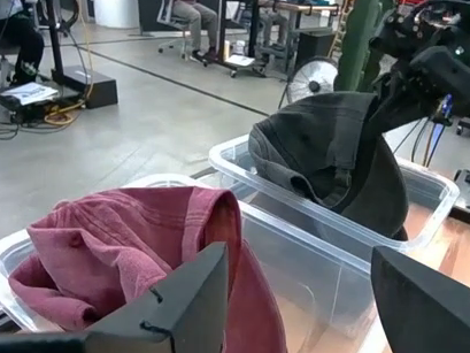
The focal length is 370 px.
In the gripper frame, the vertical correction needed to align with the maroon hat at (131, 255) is 4.4 centimetres down.
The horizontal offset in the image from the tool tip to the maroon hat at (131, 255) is 8.5 centimetres left.
